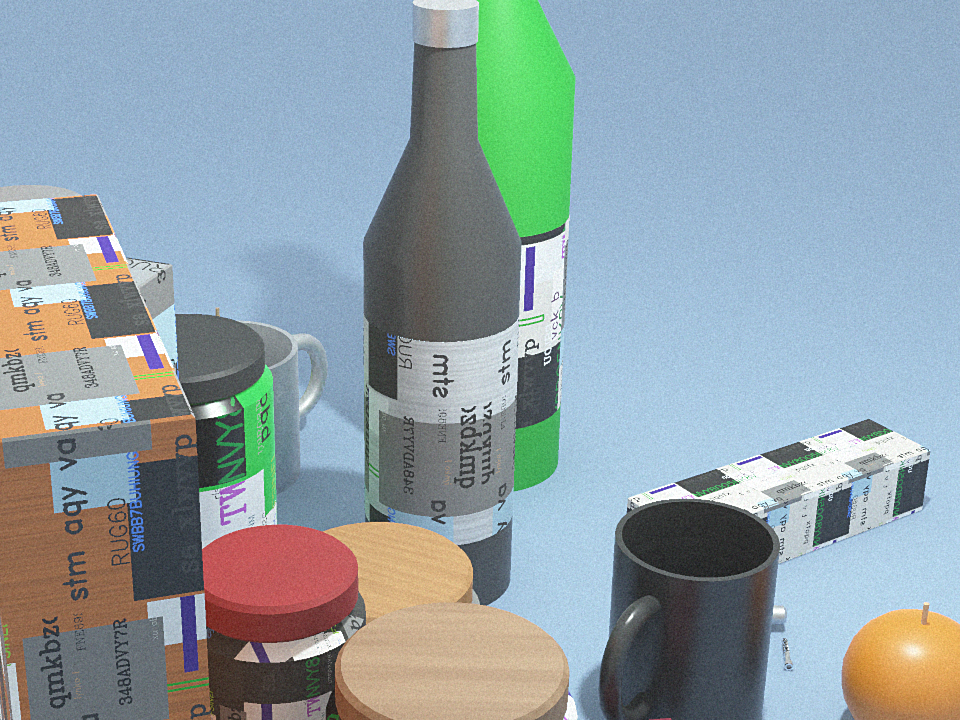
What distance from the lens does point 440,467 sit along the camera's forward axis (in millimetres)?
837

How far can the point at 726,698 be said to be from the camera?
764mm

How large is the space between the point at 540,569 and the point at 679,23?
1.271 m

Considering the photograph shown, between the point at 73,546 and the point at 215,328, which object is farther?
the point at 215,328

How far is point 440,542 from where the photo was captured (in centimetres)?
74.5

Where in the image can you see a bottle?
(443, 316)

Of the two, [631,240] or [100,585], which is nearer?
[100,585]

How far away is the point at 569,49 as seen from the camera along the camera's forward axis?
6.345 ft

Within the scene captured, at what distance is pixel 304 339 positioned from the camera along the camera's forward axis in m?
1.015

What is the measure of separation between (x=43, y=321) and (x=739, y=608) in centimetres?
35.8

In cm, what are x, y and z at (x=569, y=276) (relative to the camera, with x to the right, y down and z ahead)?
(6.7, -6.3, 130.1)

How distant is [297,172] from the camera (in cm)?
151.4

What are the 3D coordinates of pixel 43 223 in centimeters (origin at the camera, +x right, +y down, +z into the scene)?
(-14.7, -4.6, 58.5)

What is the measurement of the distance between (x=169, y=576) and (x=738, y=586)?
33.5 centimetres

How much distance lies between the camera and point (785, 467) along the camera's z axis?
94.2 cm

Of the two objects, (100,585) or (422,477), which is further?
(422,477)

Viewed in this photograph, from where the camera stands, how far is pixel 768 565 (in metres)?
0.749

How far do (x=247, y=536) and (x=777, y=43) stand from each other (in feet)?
4.824

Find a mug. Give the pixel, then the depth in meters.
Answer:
(689, 618), 0.745 meters
